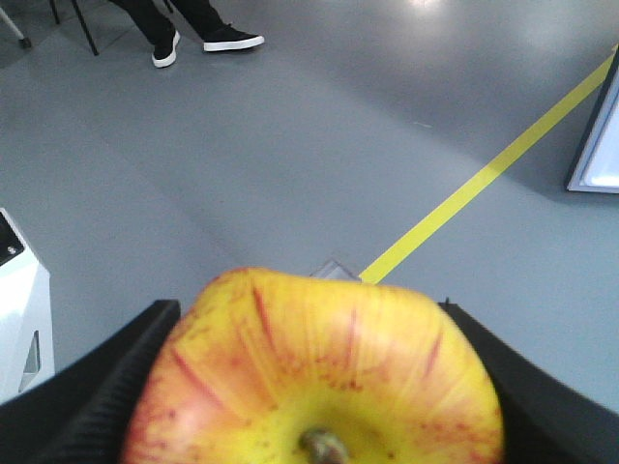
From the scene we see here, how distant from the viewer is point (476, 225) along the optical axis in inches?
53.99

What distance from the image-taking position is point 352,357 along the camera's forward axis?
8.3 centimetres

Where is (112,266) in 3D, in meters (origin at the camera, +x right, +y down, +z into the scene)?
(-0.587, 0.150, 1.433)

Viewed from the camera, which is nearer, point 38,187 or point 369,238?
point 369,238

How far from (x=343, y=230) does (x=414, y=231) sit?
204 millimetres

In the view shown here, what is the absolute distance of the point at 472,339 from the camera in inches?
3.89

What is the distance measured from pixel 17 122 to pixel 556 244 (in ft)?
6.78

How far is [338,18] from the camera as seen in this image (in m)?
2.27

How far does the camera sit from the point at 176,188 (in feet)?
5.34

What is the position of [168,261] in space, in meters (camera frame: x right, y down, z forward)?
(-0.417, 0.135, 1.420)

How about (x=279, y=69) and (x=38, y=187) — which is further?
(x=279, y=69)

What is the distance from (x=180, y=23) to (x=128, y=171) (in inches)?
44.12

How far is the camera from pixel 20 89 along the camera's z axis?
2.18m

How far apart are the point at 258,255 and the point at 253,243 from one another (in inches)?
2.07

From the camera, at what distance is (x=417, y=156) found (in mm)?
1591

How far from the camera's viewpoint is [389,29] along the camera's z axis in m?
2.15

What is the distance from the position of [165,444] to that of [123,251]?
58.83 inches

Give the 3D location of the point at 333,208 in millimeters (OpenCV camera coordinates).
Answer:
(73, -24, 1485)

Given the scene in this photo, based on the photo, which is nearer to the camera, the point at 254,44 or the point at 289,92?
the point at 289,92

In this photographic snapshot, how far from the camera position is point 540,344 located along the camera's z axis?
1.12 meters

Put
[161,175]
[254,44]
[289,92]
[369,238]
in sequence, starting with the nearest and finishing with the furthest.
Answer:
1. [369,238]
2. [161,175]
3. [289,92]
4. [254,44]

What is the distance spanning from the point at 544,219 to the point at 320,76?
1.05 m

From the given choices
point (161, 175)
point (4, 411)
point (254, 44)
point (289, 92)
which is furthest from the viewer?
point (254, 44)
